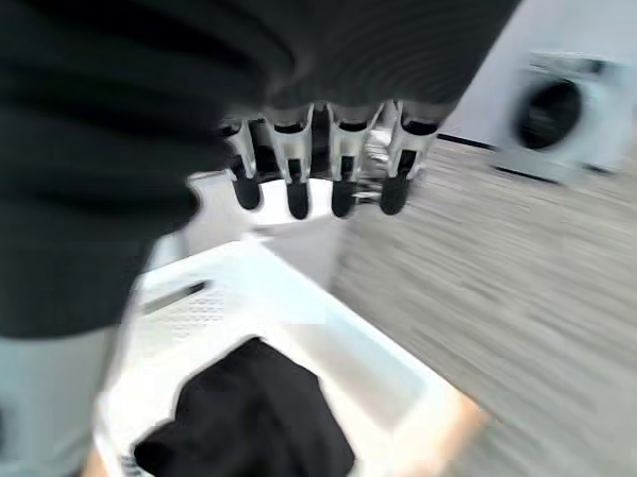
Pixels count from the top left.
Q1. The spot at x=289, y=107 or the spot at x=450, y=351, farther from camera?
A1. The spot at x=450, y=351

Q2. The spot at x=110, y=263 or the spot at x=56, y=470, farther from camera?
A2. The spot at x=56, y=470

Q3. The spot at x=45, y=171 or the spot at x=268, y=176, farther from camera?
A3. The spot at x=268, y=176

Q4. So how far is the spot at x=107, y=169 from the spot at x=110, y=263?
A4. 3 centimeters

